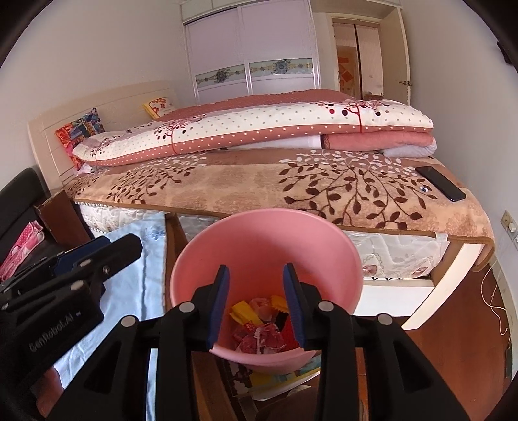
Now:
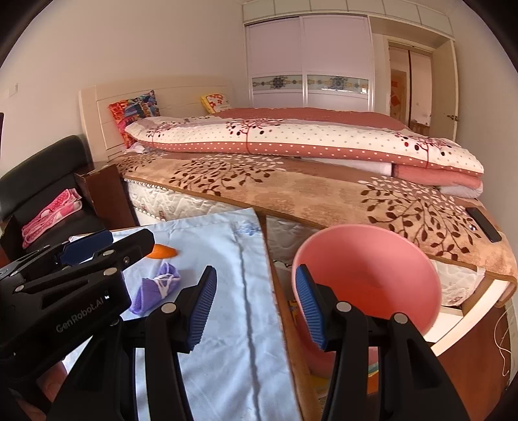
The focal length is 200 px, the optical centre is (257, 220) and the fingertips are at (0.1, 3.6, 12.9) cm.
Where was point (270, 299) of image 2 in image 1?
[160, 301]
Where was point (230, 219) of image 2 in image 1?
[142, 226]
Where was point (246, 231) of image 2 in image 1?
[152, 236]
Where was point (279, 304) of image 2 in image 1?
[167, 305]
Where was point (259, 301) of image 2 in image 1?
[152, 304]
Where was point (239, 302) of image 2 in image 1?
[138, 306]
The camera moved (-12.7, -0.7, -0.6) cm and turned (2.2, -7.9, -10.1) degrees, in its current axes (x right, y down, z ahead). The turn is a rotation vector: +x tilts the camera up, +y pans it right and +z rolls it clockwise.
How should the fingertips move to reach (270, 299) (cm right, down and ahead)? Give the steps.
Same point in image 1: (160, 301)
Lens distortion: too large to triangulate
Depth by eye: about 23.8 cm
Right of the camera: about 1.7 cm
Down from the camera: about 10.0 cm
Offset = (right, down, depth) - fingertips = (1.7, 10.0, 23.8) - (0.1, 3.6, 12.9) = (1.6, 6.4, 10.9) cm
Between the fingers? no
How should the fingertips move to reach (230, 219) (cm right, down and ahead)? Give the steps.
Same point in image 1: (142, 226)
Lens distortion: too large to triangulate
Depth by eye: about 38.3 cm
Right of the camera = (x - centre x) * depth / focal length = (230 - 257) * 38.3 / 200 = -5.2 cm
Down from the camera = (y - centre y) * depth / focal length = (219 - 220) * 38.3 / 200 = -0.2 cm
Offset = (right, down, depth) - fingertips = (-5.2, -0.2, 38.3) - (0.1, 3.6, 12.9) = (-5.3, -3.8, 25.4) cm
Between the fingers? no
